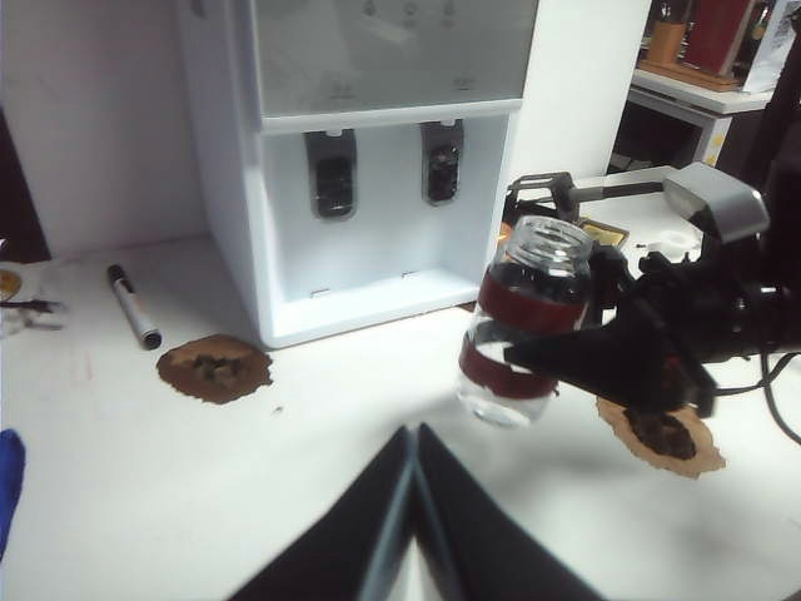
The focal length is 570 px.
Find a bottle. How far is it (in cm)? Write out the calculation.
Pixel: (535, 287)
Opposite edges: (491, 422), (559, 220)
Size in the image = √((559 - 491)² + (422 - 220)²) = 213 px
Real size ≈ 12.9 cm
Depth = focal length · real size / size in the image = 570 · 12.9 / 213 = 34.5 cm
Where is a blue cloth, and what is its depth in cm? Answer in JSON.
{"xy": [13, 451], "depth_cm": 41.5}
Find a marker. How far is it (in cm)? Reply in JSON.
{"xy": [148, 334], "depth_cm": 54.1}
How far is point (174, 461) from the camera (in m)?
0.439
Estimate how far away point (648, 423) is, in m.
0.490
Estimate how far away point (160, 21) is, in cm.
59.7
